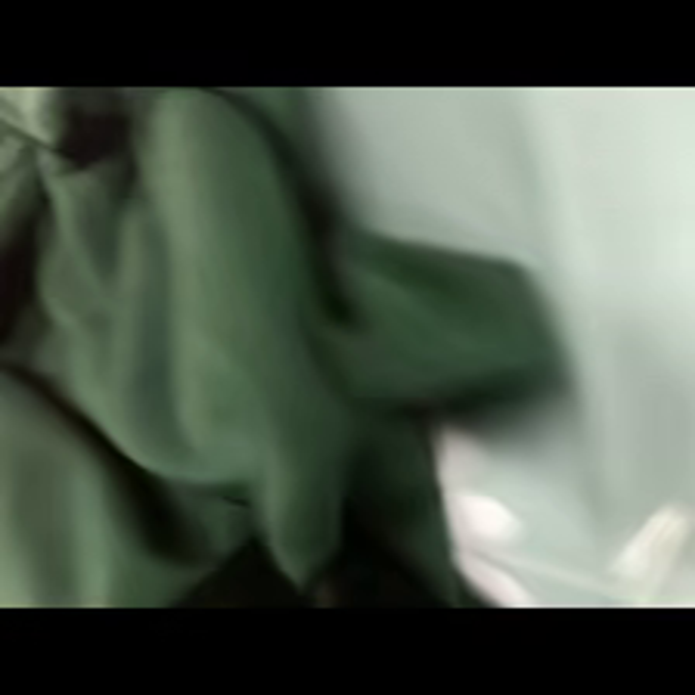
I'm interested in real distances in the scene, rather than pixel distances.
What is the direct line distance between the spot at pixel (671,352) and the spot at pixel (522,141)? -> Estimated: 0.048m.
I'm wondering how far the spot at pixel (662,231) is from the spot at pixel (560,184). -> Approximately 0.020m.
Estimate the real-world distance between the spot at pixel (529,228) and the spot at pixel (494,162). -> They're about 0.014m apart.
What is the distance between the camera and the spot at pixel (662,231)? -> Depth: 0.122m.
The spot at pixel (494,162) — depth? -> Its depth is about 0.140m.
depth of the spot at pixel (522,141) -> Its depth is about 0.133m.
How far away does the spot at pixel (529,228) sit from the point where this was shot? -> That's 0.141m.
